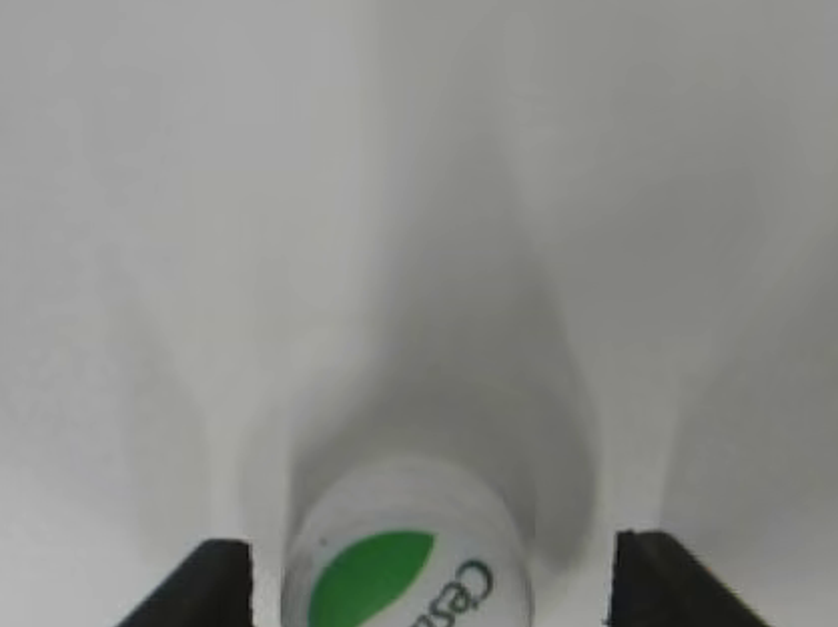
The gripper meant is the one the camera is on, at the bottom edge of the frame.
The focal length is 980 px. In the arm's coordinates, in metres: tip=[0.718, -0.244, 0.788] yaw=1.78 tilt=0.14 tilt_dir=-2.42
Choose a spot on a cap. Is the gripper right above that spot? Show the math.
Cap: pixel (405, 615)
Where the gripper would land: (435, 609)
Error right in the picture ~ -0.003 m
Error up in the picture ~ 0.002 m
Picture right, in the arm's axes = (cos(yaw), sin(yaw)) = (cos(1.78), sin(1.78)) = (-0.208, 0.978)
Picture up, in the arm's axes = (-sin(yaw), cos(yaw)) = (-0.978, -0.208)
Move = error right * picture right + error up * picture up = -0.003 * (-0.208, 0.978) + 0.002 * (-0.978, -0.208) = (-0.001, -0.003) m
New position = tip + move = (0.718, -0.244) + (-0.001, -0.003) = (0.717, -0.247) m
Distance to move = sqrt((-0.001)**2 + (-0.003)**2) = 0.003 m
Lined up (within 0.02 m)? 0.003 < 0.02, so yes
